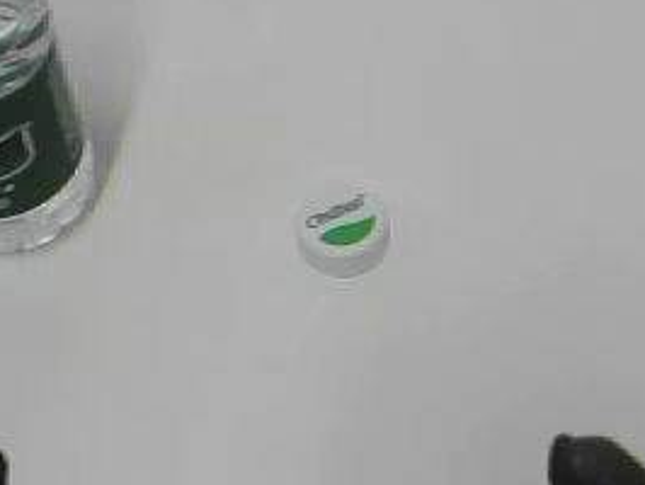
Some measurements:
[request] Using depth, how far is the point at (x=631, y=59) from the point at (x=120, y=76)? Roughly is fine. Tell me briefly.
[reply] About 196 mm.
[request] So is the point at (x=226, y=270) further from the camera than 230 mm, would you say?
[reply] Yep.
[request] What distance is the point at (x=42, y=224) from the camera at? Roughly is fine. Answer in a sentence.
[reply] I'd estimate 400 mm.
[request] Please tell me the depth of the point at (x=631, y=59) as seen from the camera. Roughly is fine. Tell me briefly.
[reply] Somewhere near 460 mm.
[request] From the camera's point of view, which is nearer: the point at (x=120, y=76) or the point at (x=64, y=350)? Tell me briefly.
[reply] Going with the point at (x=64, y=350).
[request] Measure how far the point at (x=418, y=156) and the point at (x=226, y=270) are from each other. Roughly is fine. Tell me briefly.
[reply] ~84 mm
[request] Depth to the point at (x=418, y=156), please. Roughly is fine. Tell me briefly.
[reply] Looks like 435 mm.
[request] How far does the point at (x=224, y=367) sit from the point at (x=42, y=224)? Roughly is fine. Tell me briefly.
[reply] Roughly 79 mm.
